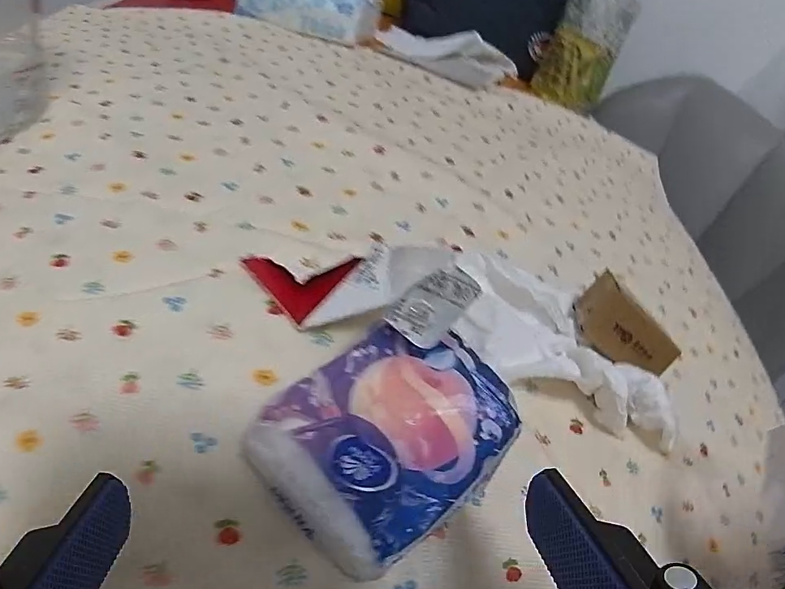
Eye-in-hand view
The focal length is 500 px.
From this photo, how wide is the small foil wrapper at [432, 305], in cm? Roughly 1.9 cm.
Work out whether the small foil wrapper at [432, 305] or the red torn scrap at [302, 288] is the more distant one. The red torn scrap.
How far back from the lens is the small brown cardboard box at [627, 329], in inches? Roughly 7.3 in.
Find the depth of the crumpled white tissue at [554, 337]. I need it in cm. Roughly 19.6 cm.
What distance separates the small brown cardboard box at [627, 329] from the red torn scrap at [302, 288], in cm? Roughly 13.9 cm.
